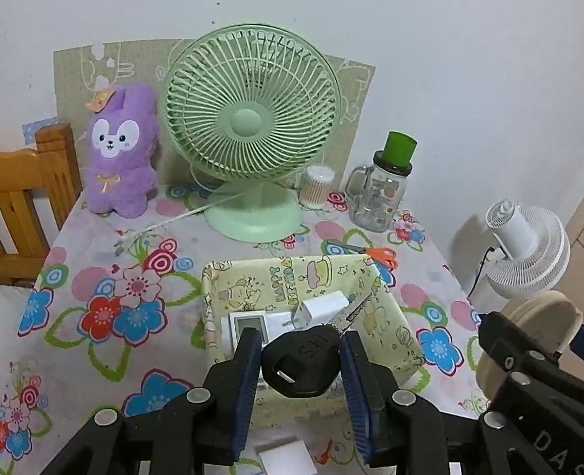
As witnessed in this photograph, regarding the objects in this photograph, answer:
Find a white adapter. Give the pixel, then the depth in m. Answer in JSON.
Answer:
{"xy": [322, 309], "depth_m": 0.348}

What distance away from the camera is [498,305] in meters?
1.306

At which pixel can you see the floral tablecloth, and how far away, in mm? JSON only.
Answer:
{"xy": [102, 288], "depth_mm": 368}

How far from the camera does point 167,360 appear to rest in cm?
31.4

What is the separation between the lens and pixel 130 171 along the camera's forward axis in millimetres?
450

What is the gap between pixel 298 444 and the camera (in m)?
0.248

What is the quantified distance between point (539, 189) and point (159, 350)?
1165mm

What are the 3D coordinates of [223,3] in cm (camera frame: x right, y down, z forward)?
(-11.2, -38.4, 39.2)

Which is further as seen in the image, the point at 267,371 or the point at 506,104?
the point at 506,104

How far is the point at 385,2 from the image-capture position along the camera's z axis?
1.391 feet

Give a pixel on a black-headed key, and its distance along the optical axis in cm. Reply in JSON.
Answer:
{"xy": [302, 367], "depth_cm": 11.0}

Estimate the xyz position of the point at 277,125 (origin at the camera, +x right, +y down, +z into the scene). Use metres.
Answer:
(-0.016, -0.126, 0.334)

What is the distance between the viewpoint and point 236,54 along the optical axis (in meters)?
0.284

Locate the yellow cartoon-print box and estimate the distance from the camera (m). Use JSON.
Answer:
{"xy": [294, 273], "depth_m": 0.348}

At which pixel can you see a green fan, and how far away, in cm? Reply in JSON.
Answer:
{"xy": [251, 127], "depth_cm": 33.0}

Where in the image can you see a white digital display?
(245, 324)

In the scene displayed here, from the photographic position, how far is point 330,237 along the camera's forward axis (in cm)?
54.3

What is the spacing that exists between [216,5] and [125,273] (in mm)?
445

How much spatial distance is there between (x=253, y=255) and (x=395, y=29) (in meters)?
0.489

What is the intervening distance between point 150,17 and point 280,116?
323 millimetres

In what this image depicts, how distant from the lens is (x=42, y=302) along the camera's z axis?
0.321 metres

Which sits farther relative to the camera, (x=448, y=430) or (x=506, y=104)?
(x=506, y=104)

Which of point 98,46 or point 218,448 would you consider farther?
point 98,46
